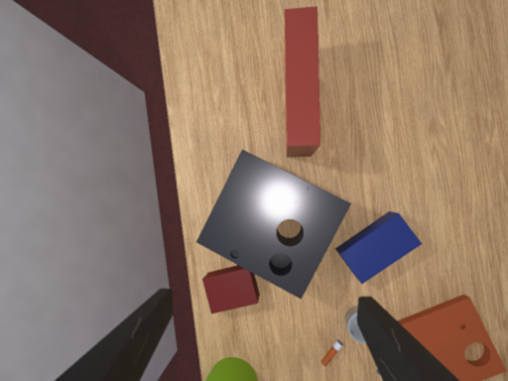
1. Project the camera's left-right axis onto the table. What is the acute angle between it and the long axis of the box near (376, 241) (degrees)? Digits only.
36
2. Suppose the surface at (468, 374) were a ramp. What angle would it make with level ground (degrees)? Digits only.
0
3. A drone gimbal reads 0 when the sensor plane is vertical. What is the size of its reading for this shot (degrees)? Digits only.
84
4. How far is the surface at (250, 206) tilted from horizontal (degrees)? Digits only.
0
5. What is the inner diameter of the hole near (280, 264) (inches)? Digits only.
1.2
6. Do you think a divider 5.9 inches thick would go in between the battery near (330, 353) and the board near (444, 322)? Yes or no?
no
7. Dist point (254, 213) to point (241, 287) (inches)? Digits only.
4.8
